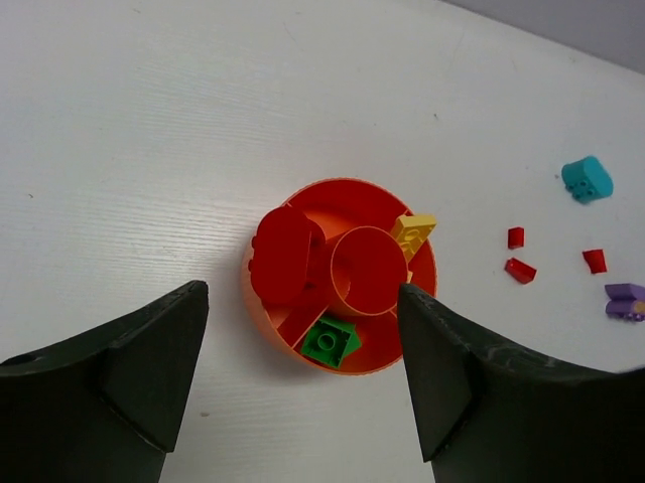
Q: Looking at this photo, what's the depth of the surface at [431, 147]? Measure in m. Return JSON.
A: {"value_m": 0.468}
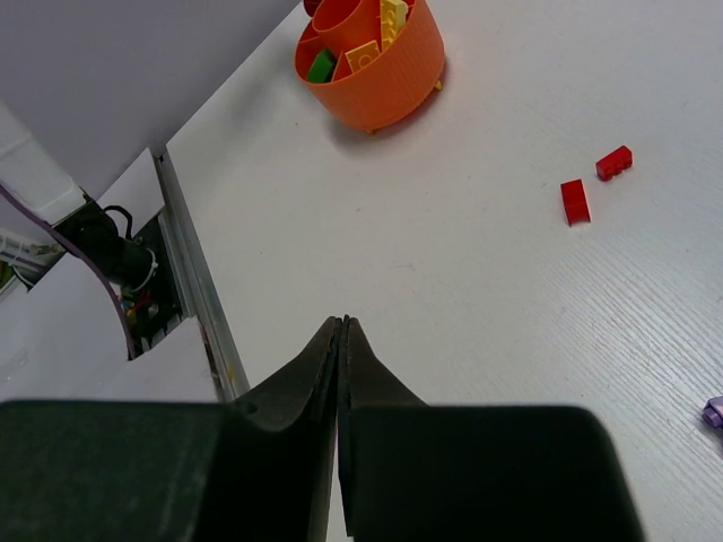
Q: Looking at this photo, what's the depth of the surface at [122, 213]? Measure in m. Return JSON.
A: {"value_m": 0.736}
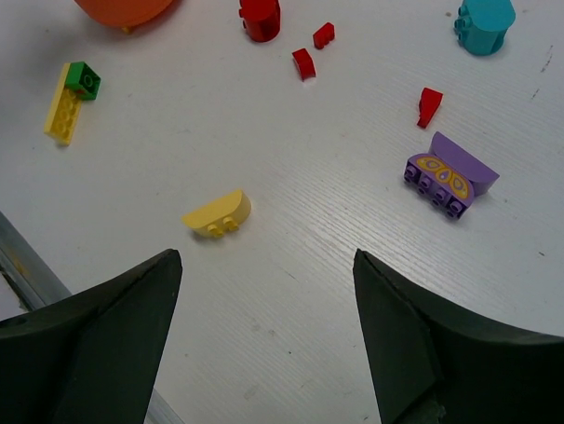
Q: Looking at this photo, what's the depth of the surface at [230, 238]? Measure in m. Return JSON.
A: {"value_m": 0.358}
